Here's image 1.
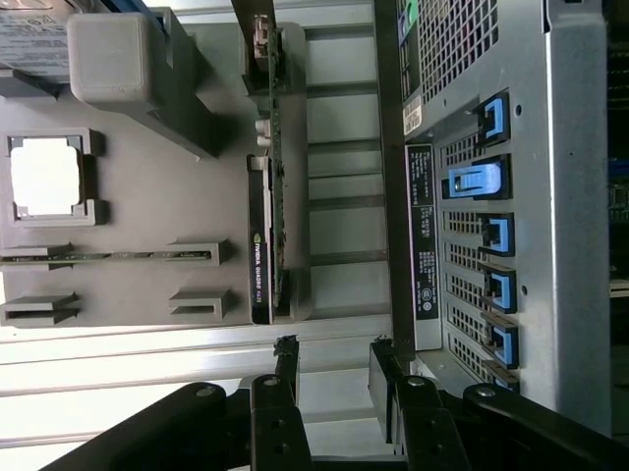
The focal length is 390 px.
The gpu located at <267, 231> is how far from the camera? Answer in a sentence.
The gpu located at <267, 231> appears at a camera distance of 204 mm.
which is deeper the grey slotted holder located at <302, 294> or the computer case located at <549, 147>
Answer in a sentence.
Of the grey slotted holder located at <302, 294> and the computer case located at <549, 147>, the more remote from the camera is the grey slotted holder.
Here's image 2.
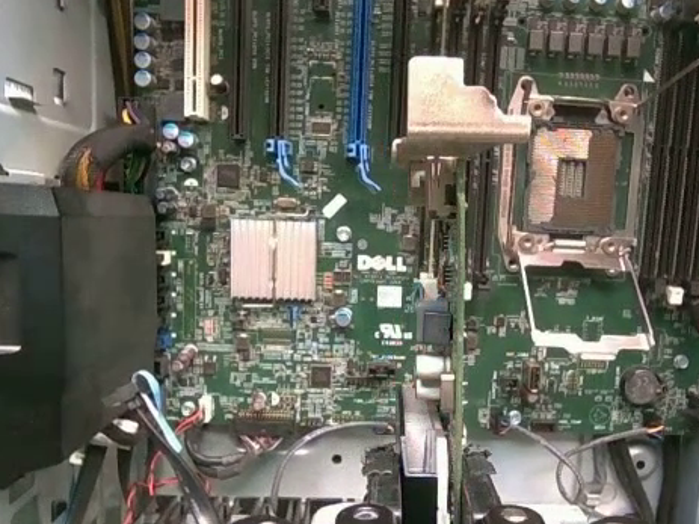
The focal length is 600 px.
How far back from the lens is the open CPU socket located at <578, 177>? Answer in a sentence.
The z-distance from the camera to the open CPU socket located at <578, 177> is 316 mm.
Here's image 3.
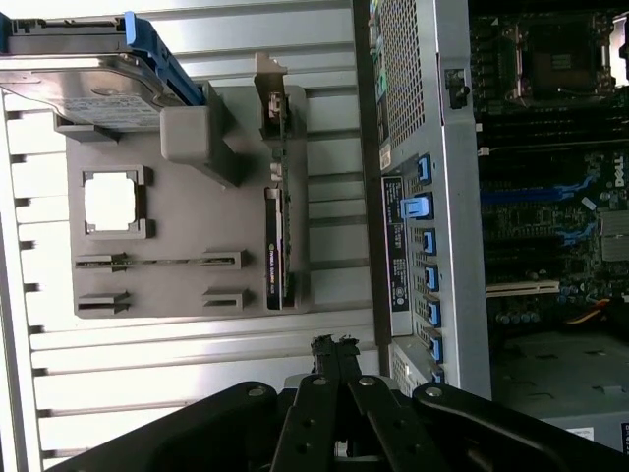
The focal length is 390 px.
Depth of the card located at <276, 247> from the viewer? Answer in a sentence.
From the lens, the card located at <276, 247> is about 286 mm away.
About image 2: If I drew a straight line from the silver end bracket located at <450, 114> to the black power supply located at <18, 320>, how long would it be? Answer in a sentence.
The real-world distance between the silver end bracket located at <450, 114> and the black power supply located at <18, 320> is approximately 155 mm.
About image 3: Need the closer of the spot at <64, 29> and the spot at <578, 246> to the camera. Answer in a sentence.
When the spot at <64, 29> and the spot at <578, 246> are compared by distance to the camera, the closer is the spot at <64, 29>.
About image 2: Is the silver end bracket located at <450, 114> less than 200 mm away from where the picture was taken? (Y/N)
Y
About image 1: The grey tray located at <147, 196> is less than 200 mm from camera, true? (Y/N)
N
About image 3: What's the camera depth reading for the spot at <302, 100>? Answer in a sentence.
The z-distance from the camera to the spot at <302, 100> is 352 mm.
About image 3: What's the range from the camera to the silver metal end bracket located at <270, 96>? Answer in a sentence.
In camera coordinates, the silver metal end bracket located at <270, 96> has a depth of 277 mm.
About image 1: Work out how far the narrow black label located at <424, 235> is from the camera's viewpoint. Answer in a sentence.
The z-distance from the camera to the narrow black label located at <424, 235> is 264 mm.
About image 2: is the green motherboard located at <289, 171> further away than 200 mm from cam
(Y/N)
Y
